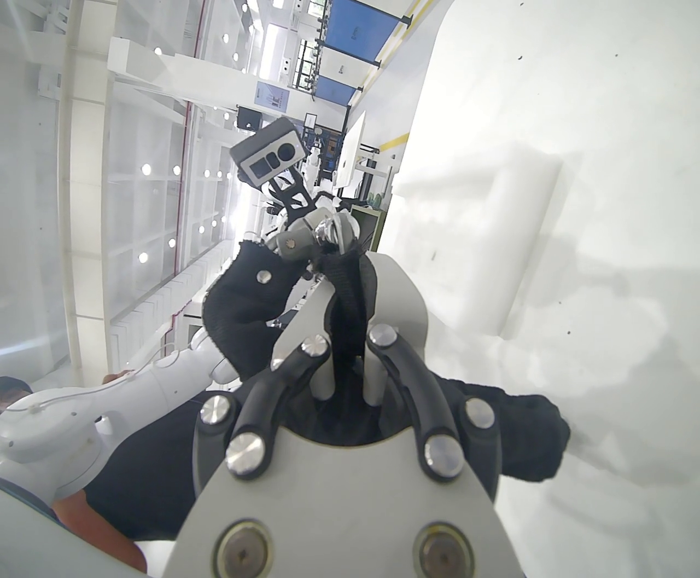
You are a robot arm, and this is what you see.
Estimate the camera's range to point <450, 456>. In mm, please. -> 56 mm
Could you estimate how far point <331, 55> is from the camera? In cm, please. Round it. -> 401 cm
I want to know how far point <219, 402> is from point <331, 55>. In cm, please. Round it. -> 536 cm
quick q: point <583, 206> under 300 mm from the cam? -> Yes
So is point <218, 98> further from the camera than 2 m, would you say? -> Yes
